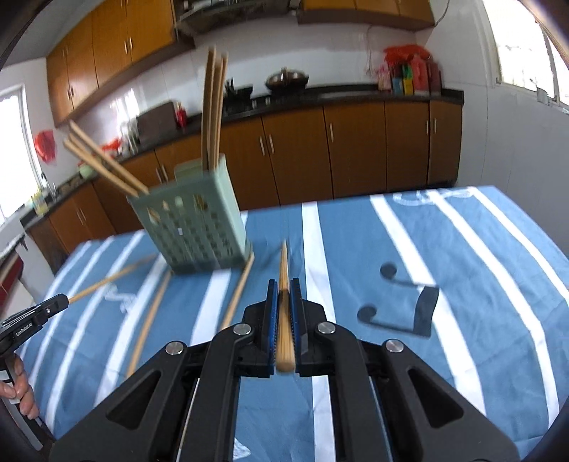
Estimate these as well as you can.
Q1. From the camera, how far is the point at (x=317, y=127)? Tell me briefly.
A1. Somewhere near 1246 mm.

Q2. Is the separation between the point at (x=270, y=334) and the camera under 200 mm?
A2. Yes

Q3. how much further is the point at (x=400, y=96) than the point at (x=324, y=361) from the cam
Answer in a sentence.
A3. The point at (x=400, y=96) sits 1044 mm further back.

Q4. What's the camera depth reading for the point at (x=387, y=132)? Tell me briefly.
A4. Close to 1256 mm.

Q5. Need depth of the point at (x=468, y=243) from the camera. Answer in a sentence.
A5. I'd say 249 mm.

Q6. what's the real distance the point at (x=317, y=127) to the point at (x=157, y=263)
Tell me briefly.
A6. About 1221 mm apart.

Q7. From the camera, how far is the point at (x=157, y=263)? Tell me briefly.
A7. About 346 mm from the camera.

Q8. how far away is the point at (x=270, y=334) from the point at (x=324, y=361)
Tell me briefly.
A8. Around 24 mm.

